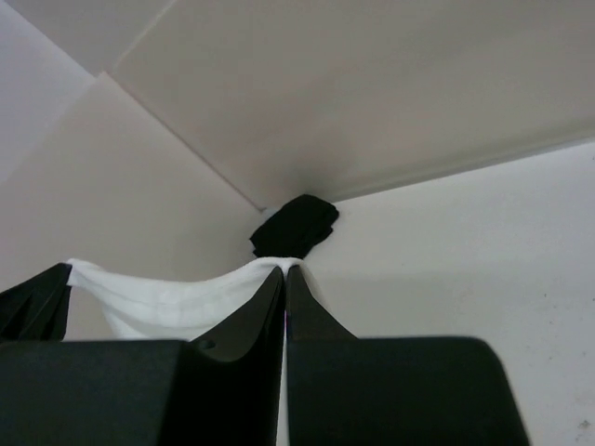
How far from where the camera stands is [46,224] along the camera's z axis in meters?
0.715

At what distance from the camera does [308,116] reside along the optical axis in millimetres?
754

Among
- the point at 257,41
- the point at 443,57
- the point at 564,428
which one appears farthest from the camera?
the point at 257,41

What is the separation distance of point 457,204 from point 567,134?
8.09 inches

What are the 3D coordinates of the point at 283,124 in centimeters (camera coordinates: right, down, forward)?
(-3.5, -22.1, 79.8)

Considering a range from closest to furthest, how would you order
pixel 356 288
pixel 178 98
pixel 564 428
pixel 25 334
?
pixel 25 334, pixel 564 428, pixel 356 288, pixel 178 98

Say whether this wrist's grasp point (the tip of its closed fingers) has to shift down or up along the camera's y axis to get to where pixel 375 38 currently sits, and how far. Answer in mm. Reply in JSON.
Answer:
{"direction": "up", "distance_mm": 315}

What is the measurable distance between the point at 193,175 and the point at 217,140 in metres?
0.134

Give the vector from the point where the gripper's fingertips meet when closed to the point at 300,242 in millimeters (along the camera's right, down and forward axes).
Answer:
(9, 18, 711)

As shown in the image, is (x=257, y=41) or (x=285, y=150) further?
(x=285, y=150)

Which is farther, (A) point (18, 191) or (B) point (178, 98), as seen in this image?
(B) point (178, 98)

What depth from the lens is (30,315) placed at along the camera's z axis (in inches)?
13.41

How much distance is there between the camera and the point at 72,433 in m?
0.029

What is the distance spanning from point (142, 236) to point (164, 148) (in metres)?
0.236

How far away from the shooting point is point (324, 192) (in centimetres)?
96.3

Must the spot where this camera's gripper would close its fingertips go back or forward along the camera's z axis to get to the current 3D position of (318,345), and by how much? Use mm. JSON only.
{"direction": "back", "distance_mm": 115}

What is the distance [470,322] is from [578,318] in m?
0.131

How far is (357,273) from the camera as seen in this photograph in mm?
735

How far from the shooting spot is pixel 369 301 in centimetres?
67.5

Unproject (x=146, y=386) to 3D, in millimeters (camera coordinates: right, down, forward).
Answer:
(-13, 14, 31)

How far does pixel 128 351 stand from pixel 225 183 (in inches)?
41.90

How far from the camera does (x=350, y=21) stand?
56.0 cm

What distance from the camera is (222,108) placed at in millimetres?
812

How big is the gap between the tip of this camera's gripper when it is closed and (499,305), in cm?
48.8

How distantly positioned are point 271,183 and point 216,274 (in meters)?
0.292

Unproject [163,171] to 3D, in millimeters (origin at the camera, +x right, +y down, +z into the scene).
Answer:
(-344, -139, 923)

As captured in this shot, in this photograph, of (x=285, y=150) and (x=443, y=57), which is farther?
(x=285, y=150)
